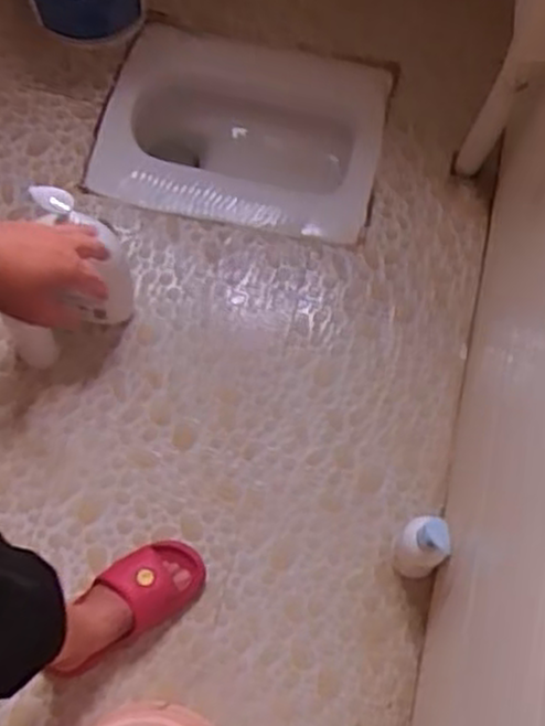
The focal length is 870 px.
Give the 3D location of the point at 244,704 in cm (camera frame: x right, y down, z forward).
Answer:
(-3.7, 46.1, 122.0)

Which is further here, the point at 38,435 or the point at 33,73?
the point at 33,73

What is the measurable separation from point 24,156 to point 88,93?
0.159 meters

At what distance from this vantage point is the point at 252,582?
1291 mm

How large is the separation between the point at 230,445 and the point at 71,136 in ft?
2.032

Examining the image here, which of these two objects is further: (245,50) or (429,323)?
(245,50)

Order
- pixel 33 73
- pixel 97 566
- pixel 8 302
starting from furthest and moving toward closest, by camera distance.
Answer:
pixel 33 73
pixel 97 566
pixel 8 302

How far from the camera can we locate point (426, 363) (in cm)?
144.1

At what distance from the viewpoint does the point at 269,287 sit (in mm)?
1432

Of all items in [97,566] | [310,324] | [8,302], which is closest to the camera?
[8,302]

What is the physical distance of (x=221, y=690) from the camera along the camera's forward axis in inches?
48.30

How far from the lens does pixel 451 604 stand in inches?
58.64

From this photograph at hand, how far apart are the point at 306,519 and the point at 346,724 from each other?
0.282m

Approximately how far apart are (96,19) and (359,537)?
983 mm

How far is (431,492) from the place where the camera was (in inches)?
51.52

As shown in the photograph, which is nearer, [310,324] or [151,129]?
[310,324]

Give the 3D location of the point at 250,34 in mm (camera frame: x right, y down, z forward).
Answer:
(-41, -624, 1629)

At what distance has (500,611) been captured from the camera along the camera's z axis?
1.426 metres

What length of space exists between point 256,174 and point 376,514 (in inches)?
24.79

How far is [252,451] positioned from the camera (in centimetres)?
135.2

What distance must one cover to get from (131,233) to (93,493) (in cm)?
43.6

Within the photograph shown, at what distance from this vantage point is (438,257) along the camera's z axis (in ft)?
4.721

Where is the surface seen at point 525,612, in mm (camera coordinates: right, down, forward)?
(403, 396, 1402)
